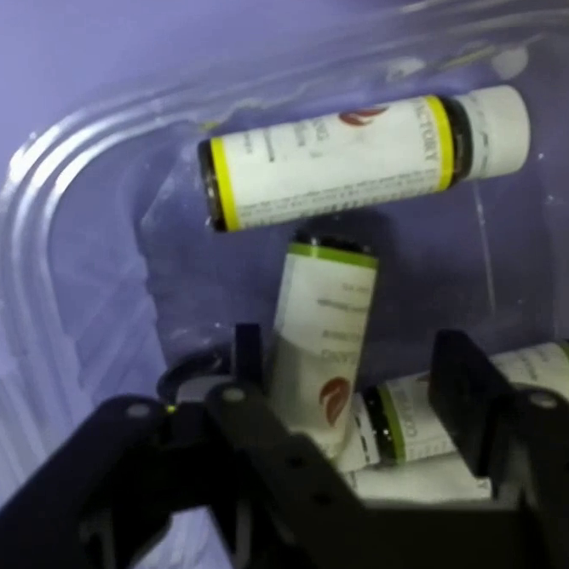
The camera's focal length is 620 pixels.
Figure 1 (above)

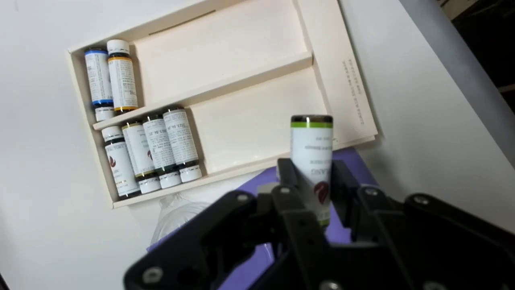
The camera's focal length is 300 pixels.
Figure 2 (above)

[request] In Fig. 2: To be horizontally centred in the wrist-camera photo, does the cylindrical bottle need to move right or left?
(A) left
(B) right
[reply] (B) right
